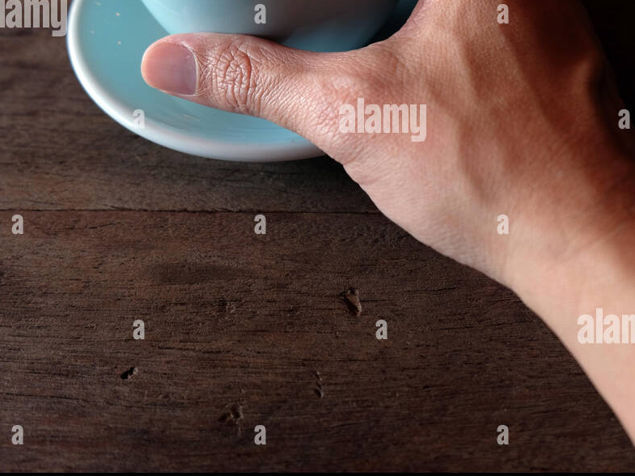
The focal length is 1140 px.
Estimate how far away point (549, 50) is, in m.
0.371
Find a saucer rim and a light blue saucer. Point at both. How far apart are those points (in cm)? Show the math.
Saucer rim: pixel (154, 125), depth ≈ 38.7 cm
Light blue saucer: pixel (165, 115), depth ≈ 39.5 cm
Offset in the image plane ≈ 0.4 cm
Depth offset = 39.5 − 38.7 = 0.8 cm
Straight-line distance = √(offset in the image plane² + depth offset²) = √(0.4² + 0.8²) = 0.9 cm
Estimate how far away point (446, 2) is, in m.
0.377
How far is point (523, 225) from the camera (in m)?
0.341
